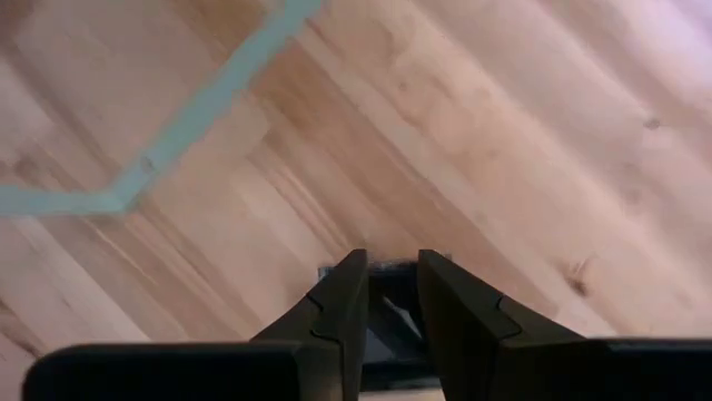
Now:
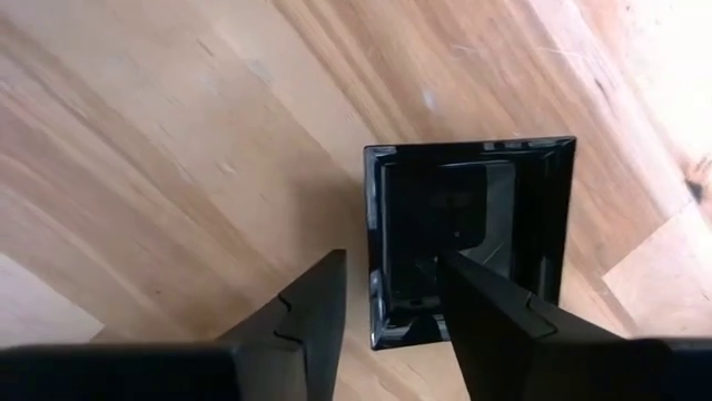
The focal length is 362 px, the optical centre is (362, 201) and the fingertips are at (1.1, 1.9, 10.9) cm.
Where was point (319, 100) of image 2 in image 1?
[298, 235]
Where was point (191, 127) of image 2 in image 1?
[232, 253]
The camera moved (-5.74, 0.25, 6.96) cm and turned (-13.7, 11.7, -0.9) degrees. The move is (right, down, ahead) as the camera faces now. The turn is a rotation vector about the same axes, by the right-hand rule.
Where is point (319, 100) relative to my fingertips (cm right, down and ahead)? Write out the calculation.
Match in image 1: (298, 235)
Lens distortion: small
Corrected for the turn = (298, 235) rotated by (13.7, -11.7, 0.9) degrees = (217, 145)
Shift in x = 217 - 319 = -102 px
Pixels from centre = 217 - 362 = -145 px
Depth = (focal length * move right - pixels from centre * move ahead) / shift = (362 * (-5.74) - (-145) * 6.96) / (-102) = (-2077.88 - (-1009.2)) / (-102) = -1068.68 / (-102) = 10.5 cm
Right of the camera = (x - centre x) * depth / focal length = (319 - 362) * 10.5 / 362 = -1.2 cm
Down from the camera = (y - centre y) * depth / focal length = (100 - 201) * 10.5 / 362 = -2.9 cm
From the fingertips = (right, down, depth) - fingertips = (-1.2, -2.9, 10.5) - (1.1, 1.9, 10.9) = (-2.3, -4.8, -0.4) cm
Would the fingertips close on that exact spot? no
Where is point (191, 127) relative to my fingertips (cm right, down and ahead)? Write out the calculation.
Match in image 1: (232, 253)
Lens distortion: small
Corrected for the turn = (232, 253) rotated by (13.7, -11.7, 0.9) degrees = (141, 164)
Shift in x = 141 - 191 = -50 px
Pixels from centre = 141 - 362 = -221 px
Depth = (focal length * move right - pixels from centre * move ahead) / shift = (362 * (-5.74) - (-221) * 6.96) / (-50) = (-2077.88 - (-1538.16)) / (-50) = -539.72 / (-50) = 10.8 cm
Right of the camera = (x - centre x) * depth / focal length = (191 - 362) * 10.8 / 362 = -5.1 cm
Down from the camera = (y - centre y) * depth / focal length = (127 - 201) * 10.8 / 362 = -2.2 cm
From the fingertips = (right, down, depth) - fingertips = (-5.1, -2.2, 10.8) - (1.1, 1.9, 10.9) = (-6.2, -4.1, -0.1) cm
Would the fingertips close on that exact spot? no
